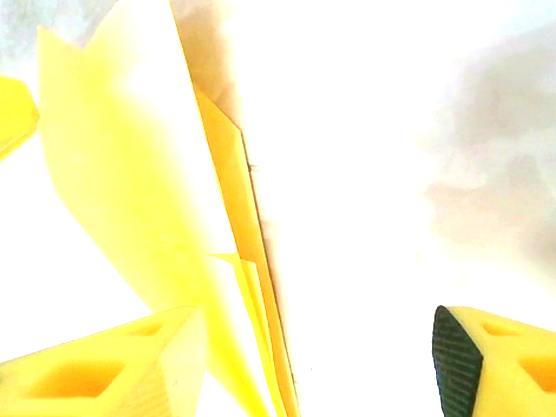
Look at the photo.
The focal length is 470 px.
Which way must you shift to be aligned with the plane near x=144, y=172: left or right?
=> Left.
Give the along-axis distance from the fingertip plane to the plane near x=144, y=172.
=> 0.088 m.
